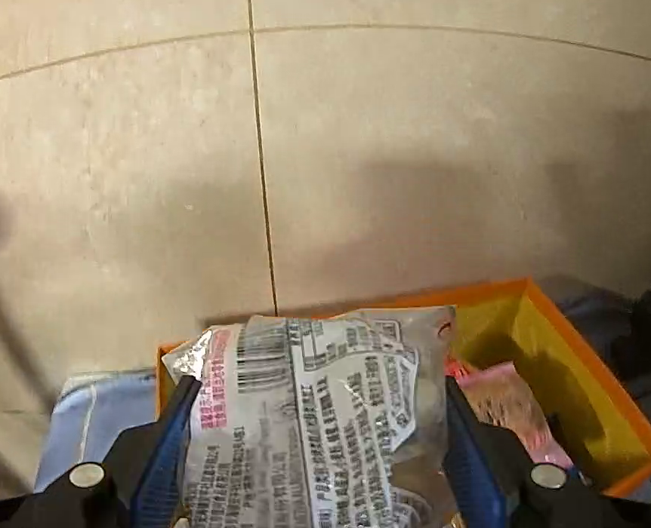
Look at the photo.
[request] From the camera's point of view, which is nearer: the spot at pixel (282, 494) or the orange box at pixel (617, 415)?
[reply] the spot at pixel (282, 494)
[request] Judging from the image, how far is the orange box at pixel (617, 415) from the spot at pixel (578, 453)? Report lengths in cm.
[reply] about 6.9 cm
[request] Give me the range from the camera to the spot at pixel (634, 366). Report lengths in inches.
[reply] about 16.8 in
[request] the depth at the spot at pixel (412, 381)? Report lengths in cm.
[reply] about 9.9 cm
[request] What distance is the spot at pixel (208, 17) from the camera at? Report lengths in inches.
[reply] about 10.8 in
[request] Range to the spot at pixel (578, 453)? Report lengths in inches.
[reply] about 13.3 in
